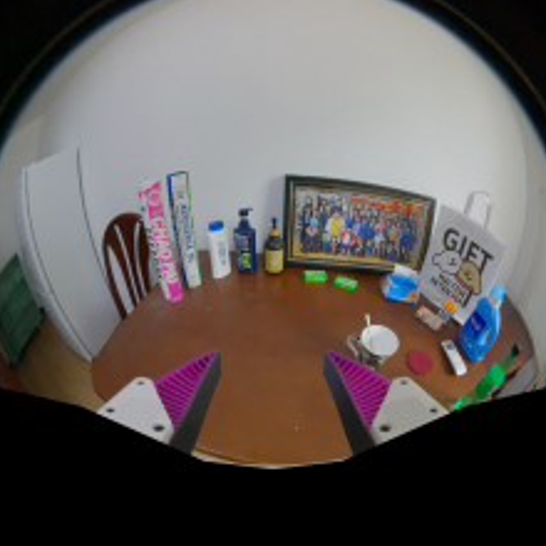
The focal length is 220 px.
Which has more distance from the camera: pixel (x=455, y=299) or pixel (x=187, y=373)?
pixel (x=455, y=299)

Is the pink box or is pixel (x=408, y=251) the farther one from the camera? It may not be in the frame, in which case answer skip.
pixel (x=408, y=251)

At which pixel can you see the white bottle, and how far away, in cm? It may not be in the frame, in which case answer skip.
(x=217, y=249), 73.1 centimeters

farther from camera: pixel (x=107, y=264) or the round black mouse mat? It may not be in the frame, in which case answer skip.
skip

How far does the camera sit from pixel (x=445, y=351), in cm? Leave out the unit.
45.7

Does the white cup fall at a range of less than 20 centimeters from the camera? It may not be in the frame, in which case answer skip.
No

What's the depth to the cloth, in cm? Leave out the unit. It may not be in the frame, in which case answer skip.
skip

